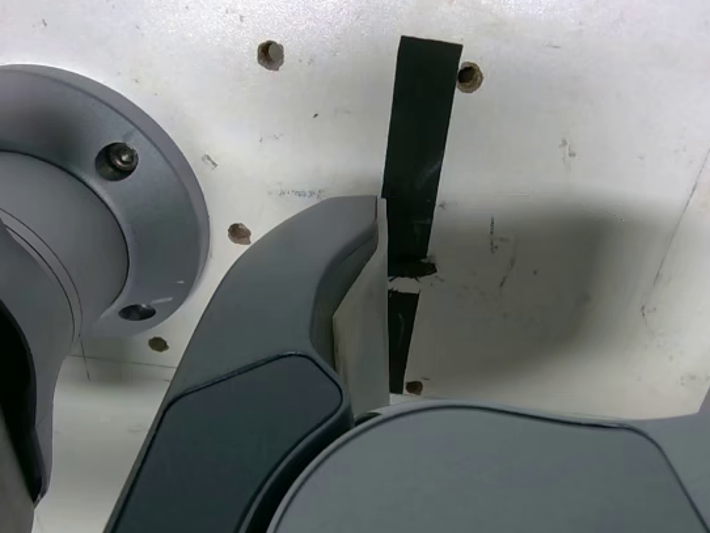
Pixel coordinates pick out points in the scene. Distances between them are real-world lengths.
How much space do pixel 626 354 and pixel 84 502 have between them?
27.7cm

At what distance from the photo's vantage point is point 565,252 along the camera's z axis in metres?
0.181

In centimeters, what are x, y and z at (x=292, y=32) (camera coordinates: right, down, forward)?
(-1.9, -7.0, 15.3)

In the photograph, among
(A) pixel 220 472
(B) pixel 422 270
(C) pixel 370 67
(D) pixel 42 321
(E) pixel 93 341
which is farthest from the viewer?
(E) pixel 93 341

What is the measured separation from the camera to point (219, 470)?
2.49 inches

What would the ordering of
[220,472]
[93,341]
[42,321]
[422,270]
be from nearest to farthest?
1. [220,472]
2. [42,321]
3. [422,270]
4. [93,341]

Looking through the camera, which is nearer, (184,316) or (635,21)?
(635,21)

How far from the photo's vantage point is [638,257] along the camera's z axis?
18.0cm

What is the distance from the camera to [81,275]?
0.160m

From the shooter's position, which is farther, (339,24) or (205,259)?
(205,259)

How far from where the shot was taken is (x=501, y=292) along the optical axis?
0.627 feet

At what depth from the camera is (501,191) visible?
172mm

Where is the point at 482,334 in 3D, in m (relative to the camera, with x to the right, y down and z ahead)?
(0.051, 0.027, 0.201)

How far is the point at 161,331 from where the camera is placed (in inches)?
8.33

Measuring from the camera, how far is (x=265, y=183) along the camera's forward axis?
179mm

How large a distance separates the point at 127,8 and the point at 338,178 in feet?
0.266

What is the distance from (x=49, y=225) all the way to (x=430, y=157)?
119 millimetres

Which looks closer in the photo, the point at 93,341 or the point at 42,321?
the point at 42,321

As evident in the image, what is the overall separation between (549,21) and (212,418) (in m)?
0.142

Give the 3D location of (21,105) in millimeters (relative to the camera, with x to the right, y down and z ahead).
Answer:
(-104, -50, 161)

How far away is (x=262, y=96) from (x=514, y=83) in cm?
7.9

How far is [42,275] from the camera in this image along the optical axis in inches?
5.53

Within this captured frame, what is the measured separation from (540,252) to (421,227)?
0.044 m
